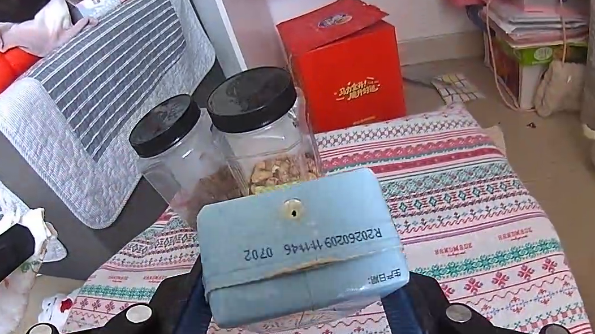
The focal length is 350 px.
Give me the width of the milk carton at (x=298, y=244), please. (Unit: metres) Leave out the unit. 0.03
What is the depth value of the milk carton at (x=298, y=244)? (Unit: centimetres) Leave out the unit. 9
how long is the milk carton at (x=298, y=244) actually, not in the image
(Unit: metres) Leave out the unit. 0.05
